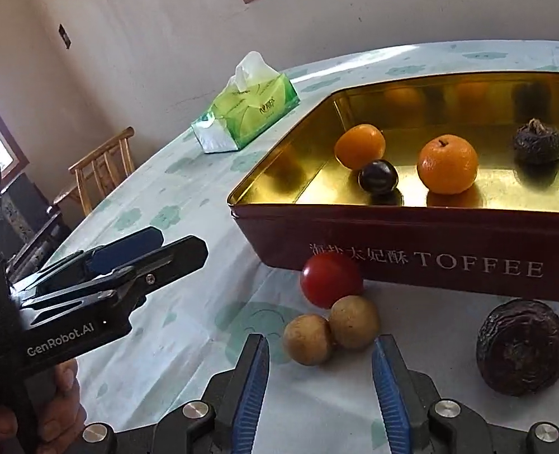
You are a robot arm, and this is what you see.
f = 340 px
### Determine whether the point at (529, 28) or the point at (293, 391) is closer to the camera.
the point at (293, 391)

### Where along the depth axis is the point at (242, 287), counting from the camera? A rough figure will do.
about 22 cm

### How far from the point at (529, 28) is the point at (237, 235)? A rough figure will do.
about 63 cm

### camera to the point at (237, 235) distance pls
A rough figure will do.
about 28 cm

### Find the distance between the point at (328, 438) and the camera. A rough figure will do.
about 12 cm

